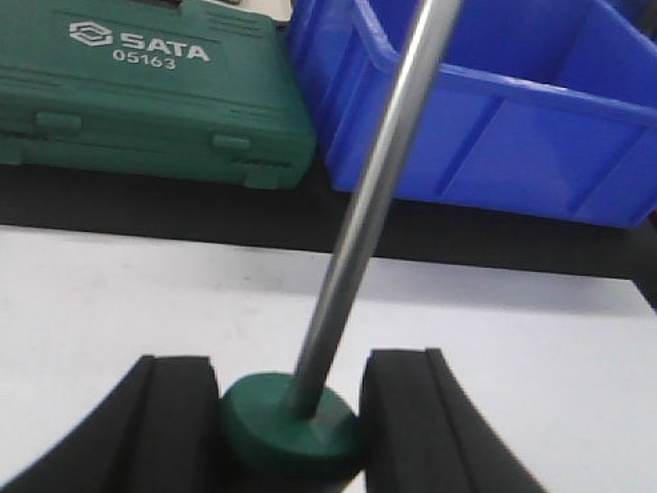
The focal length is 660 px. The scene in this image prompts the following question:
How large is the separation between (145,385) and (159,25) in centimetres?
67.7

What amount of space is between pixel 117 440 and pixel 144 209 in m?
0.58

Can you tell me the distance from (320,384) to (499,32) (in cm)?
99.6

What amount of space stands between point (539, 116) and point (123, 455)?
692mm

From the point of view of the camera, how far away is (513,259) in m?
0.82

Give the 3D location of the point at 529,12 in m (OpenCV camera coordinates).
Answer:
(0.296, -0.346, 0.992)

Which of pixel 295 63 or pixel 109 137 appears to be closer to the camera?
pixel 109 137

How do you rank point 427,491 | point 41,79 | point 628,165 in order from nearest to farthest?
1. point 427,491
2. point 41,79
3. point 628,165

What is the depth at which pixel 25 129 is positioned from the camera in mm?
562

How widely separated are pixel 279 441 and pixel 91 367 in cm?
46.3

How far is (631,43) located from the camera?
941 millimetres

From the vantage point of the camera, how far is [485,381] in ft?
2.19

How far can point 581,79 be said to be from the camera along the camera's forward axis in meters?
1.02

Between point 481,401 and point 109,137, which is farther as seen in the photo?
point 481,401

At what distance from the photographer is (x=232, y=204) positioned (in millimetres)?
675

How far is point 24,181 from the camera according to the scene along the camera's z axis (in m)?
0.59

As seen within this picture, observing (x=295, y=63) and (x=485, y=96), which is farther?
(x=295, y=63)

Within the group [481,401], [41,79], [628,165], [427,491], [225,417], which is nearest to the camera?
[427,491]

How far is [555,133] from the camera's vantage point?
734 mm

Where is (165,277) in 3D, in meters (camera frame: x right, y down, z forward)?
(-0.152, 0.029, 0.611)

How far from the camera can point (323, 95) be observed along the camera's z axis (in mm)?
753

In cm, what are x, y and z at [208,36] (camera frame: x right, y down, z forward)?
(-13.3, -23.4, 72.5)

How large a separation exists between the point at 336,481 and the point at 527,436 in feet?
1.90
